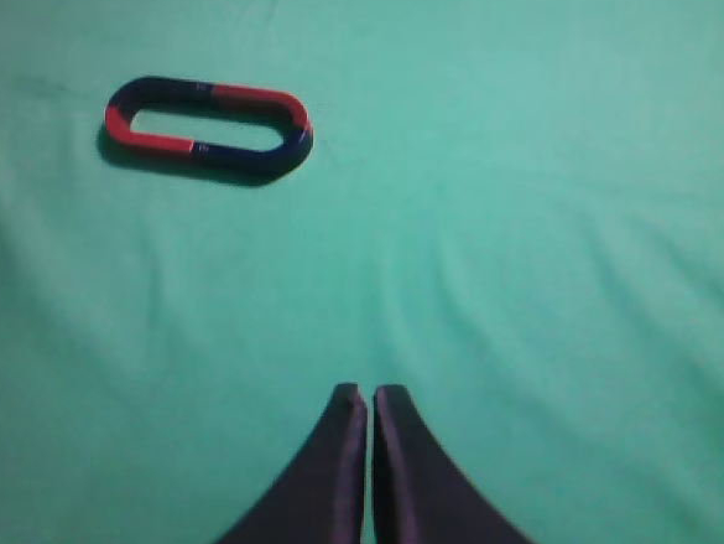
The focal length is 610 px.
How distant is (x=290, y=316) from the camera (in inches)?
16.18

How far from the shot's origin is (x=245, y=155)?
43.5 cm

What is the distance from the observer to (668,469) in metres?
0.36

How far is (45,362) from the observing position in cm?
40.3

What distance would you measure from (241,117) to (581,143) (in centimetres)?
25.0

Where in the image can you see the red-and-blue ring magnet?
[207, 128]

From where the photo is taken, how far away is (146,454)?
38.2 centimetres

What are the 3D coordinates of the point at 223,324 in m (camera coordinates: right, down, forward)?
(-0.093, 0.035, 0.412)

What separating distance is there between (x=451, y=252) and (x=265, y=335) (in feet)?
0.45

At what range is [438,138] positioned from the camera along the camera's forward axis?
1.431 feet

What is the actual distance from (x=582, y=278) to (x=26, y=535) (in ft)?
1.22

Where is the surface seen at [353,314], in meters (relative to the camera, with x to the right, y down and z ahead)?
(-0.006, 0.028, 0.408)

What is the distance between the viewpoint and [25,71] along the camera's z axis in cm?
50.1

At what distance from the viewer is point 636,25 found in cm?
43.7

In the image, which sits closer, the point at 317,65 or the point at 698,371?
the point at 698,371

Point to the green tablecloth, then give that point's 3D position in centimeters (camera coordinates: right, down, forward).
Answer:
(564, 219), at (13.7, -3.5, 40.7)

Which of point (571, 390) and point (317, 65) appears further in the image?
point (317, 65)

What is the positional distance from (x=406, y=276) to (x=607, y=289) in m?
0.13
